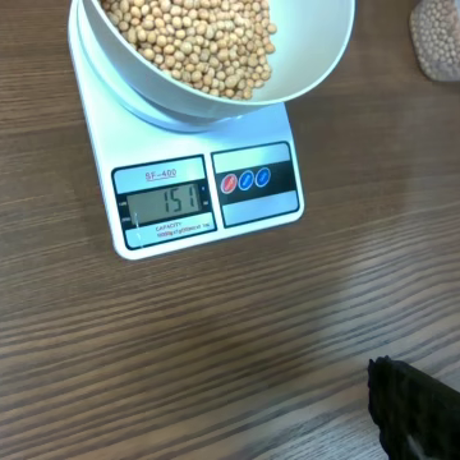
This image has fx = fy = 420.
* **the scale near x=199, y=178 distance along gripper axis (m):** 0.209
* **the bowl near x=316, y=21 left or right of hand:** right
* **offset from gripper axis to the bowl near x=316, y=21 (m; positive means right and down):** 0.084, -0.077
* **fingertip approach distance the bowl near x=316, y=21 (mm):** 234
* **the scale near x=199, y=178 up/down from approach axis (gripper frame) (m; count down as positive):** 0.024
